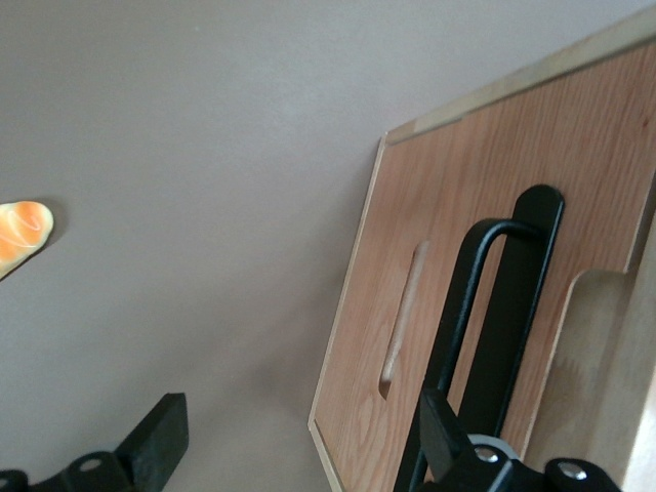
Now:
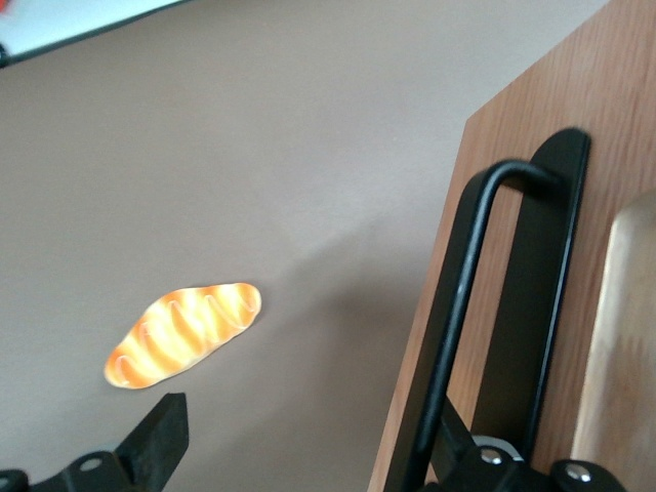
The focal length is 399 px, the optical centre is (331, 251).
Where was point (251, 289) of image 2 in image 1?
[36, 207]
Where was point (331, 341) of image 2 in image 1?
[140, 253]
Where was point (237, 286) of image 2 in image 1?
[15, 205]
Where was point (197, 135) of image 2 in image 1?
out of view
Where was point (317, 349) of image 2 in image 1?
[126, 260]
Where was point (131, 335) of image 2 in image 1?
out of view
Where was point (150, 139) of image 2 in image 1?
out of view
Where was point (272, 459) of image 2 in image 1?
[93, 363]
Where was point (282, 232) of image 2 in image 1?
[69, 144]
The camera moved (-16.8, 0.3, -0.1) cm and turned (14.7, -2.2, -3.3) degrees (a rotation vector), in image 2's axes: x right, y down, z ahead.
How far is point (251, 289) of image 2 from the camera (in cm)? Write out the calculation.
In image 1: (36, 207)
Lens distortion: small
Corrected for the turn = (36, 207) rotated by (-14.7, 2.2, 3.3) degrees = (59, 294)
Parallax in x = 59 - 251 = -192 px
Pixels from centre = 59 - 331 = -272 px
Depth = (focal length * move right - pixels from centre * move ahead) / parallax = (399 * (-16.8) - (-272) * (-0.1)) / (-192) = (-6703.2 - 27.2) / (-192) = -6730.4 / (-192) = 35.1 cm
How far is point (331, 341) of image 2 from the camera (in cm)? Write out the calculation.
In image 1: (140, 253)
Lens distortion: small
Corrected for the turn = (140, 253) rotated by (-14.7, 2.2, 3.3) degrees = (150, 346)
Parallax in x = 150 - 331 = -181 px
Pixels from centre = 150 - 331 = -181 px
Depth = (focal length * move right - pixels from centre * move ahead) / parallax = (399 * (-16.8) - (-181) * (-0.1)) / (-181) = (-6703.2 - 18.1) / (-181) = -6721.3 / (-181) = 37.1 cm
